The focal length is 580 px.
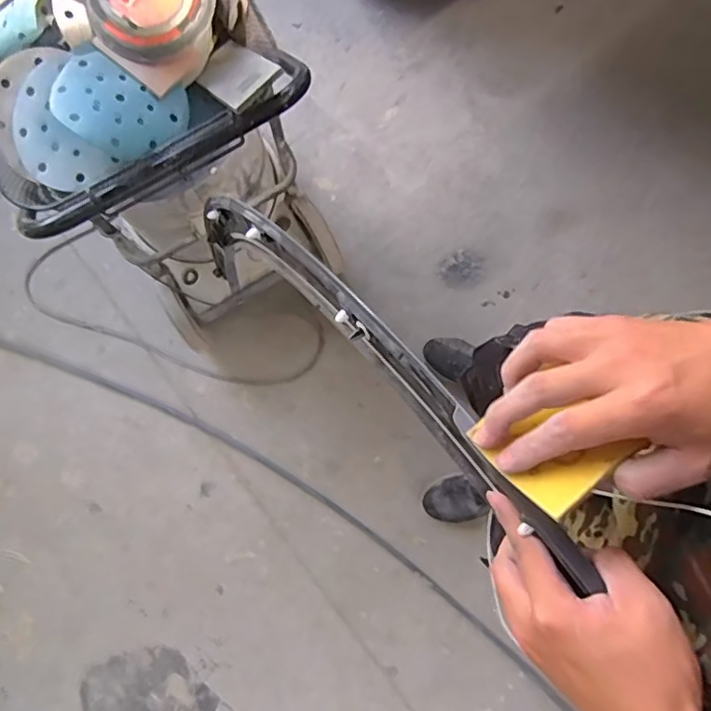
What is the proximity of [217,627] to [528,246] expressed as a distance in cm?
111.9

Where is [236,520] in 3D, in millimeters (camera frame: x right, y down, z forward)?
(-271, 374, 1300)

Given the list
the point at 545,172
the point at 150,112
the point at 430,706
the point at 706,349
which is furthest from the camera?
the point at 545,172

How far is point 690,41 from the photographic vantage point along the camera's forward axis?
5.352 feet

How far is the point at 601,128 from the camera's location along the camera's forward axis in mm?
1417

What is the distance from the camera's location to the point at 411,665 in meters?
1.251

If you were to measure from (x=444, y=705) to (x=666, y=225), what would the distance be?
1.174 m

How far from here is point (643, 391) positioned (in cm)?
30.3

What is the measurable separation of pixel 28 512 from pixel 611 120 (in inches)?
66.04

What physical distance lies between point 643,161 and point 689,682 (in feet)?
4.439

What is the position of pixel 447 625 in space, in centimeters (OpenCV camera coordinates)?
(19.8, 58.4, 126.1)

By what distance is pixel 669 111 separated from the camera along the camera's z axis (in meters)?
1.482

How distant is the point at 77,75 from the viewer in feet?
2.019

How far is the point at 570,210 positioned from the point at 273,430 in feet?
2.804

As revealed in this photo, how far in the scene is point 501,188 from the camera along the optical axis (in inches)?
57.57

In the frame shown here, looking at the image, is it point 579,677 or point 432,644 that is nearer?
point 579,677

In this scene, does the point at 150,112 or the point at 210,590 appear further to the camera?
the point at 210,590

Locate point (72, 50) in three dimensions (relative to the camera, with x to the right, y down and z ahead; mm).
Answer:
(-317, -341, 630)

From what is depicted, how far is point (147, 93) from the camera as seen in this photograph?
0.633 metres

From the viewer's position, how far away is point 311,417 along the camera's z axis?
1355 mm

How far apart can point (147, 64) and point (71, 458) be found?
1019 millimetres

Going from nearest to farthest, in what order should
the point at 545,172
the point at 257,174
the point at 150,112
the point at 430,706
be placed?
the point at 150,112
the point at 257,174
the point at 430,706
the point at 545,172
